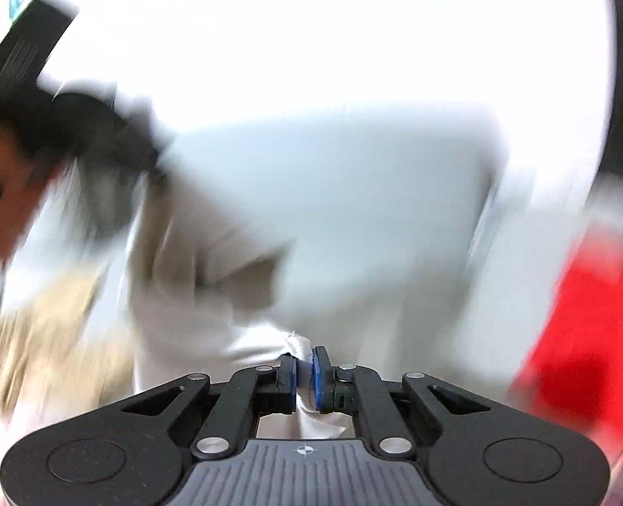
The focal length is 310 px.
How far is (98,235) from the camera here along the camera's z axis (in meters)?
0.751

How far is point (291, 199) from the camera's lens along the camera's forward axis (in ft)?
2.113

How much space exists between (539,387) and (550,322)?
8.1 cm

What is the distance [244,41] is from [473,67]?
0.536 metres

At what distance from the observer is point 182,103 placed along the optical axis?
0.764 meters

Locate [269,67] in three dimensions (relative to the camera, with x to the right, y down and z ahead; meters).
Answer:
(-0.098, -0.452, 0.660)

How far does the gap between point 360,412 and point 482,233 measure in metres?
0.569

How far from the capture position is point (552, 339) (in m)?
0.272

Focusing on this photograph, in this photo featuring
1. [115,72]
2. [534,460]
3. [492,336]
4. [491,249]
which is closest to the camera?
[534,460]

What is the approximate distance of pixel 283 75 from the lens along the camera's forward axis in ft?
2.179

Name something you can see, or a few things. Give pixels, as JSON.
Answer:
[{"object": "white garment", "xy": [302, 350]}, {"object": "red garment", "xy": [587, 329]}]

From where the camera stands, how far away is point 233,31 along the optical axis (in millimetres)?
622

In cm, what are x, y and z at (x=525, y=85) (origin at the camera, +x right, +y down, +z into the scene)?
(47.4, -38.6, 50.2)

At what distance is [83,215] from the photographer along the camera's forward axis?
69.1 centimetres

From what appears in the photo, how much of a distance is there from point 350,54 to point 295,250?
46.2 centimetres

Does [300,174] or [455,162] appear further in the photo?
[300,174]

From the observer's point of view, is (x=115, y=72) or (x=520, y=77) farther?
(x=115, y=72)

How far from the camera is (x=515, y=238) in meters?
0.468
